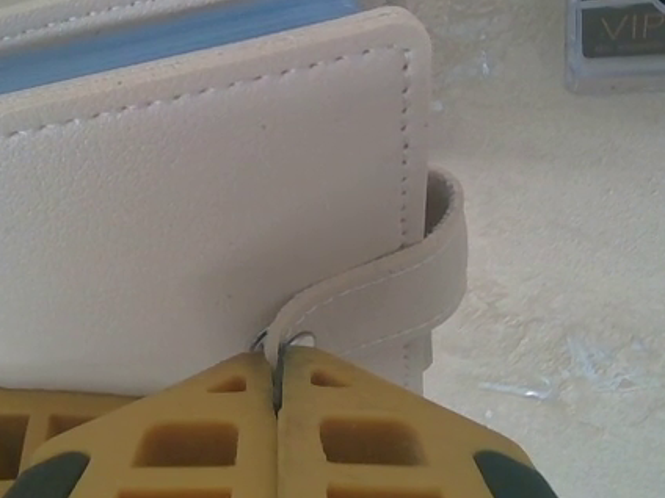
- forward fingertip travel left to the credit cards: 0.9 cm.
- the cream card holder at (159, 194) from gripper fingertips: 3.7 cm.
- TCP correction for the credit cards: Left by 2.7 cm, up by 4.8 cm.
